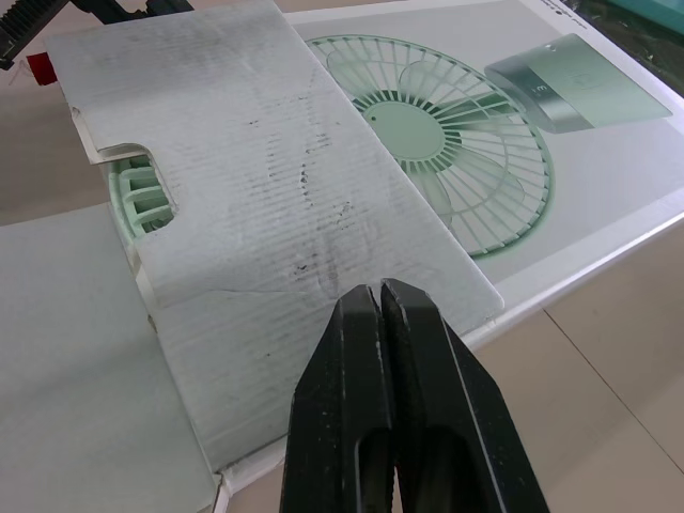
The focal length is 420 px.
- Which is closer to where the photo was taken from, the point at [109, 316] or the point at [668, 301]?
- the point at [109, 316]
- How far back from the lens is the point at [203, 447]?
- around 8.4 cm
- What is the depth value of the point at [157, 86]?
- around 13.2 cm
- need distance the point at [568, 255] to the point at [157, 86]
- around 14.0 cm
